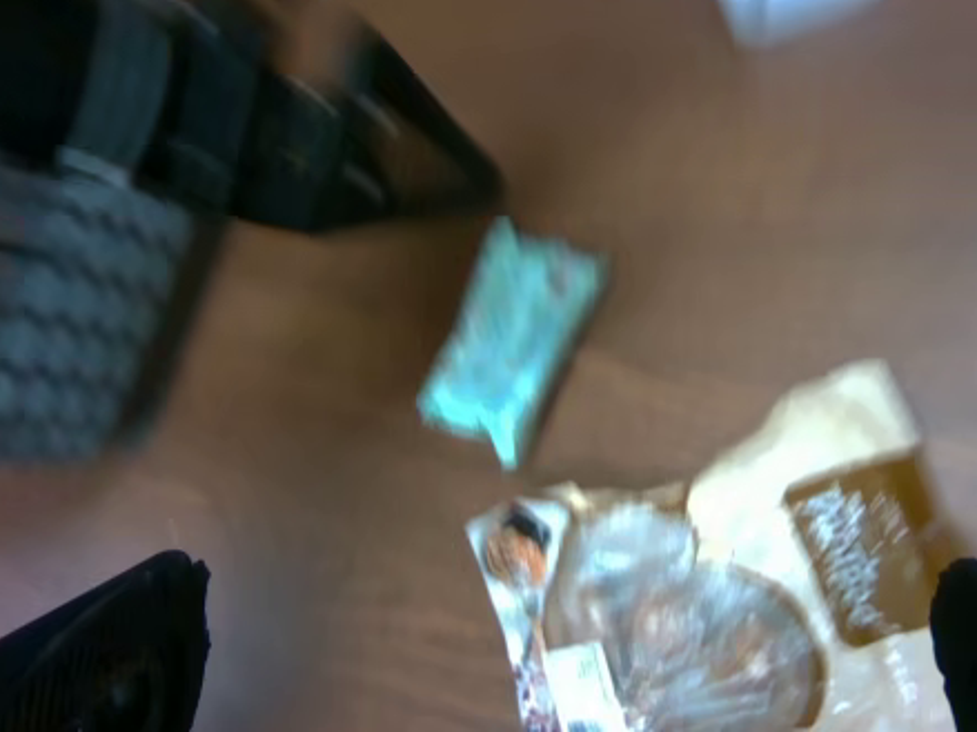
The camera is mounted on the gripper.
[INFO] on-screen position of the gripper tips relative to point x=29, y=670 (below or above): above
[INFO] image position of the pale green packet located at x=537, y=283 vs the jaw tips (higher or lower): higher
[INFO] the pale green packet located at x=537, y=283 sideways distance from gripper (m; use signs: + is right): -0.032
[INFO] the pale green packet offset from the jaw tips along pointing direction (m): 0.324
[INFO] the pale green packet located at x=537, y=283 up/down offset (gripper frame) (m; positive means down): 0.081
